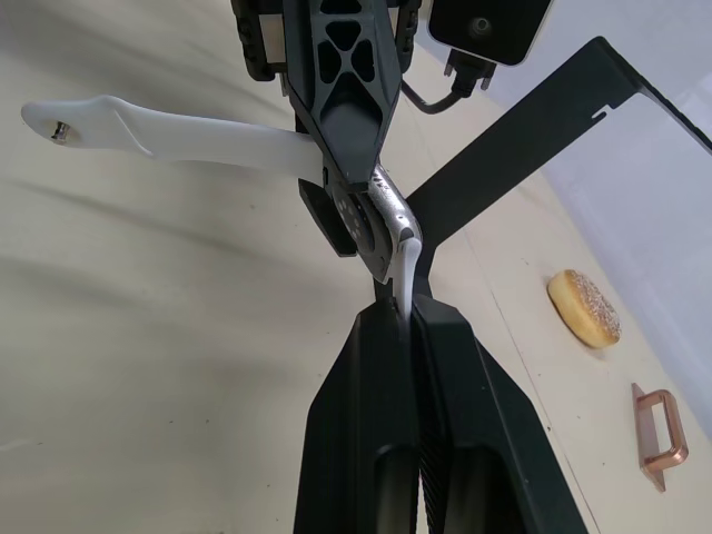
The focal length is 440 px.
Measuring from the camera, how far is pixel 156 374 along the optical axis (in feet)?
0.509

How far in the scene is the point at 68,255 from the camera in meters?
0.159

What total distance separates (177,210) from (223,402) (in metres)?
0.093

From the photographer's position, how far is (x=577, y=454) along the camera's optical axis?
32.0cm

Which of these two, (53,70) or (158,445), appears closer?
(158,445)

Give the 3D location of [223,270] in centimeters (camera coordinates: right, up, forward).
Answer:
(-6.0, -0.3, 20.0)

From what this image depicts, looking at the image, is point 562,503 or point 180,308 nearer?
point 562,503

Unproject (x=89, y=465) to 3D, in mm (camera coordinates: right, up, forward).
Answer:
(-78, -59, 128)

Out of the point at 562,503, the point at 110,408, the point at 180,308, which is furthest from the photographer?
the point at 180,308

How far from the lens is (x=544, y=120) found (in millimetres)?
236

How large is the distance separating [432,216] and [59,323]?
21.9cm

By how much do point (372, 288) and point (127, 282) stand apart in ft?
0.461

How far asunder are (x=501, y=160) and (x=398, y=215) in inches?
7.46

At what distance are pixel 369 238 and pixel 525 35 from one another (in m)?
0.128

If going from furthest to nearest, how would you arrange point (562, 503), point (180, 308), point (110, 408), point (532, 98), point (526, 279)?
point (526, 279) → point (532, 98) → point (180, 308) → point (110, 408) → point (562, 503)

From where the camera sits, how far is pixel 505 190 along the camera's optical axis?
273 millimetres

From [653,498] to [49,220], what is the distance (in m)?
0.463

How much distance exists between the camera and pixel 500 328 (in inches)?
13.82

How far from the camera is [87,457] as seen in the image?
0.129 metres

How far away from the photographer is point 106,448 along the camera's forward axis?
133 mm

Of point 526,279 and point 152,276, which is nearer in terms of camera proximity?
point 152,276

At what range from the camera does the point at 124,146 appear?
0.106 m

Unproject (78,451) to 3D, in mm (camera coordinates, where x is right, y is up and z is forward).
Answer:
(-82, -55, 128)
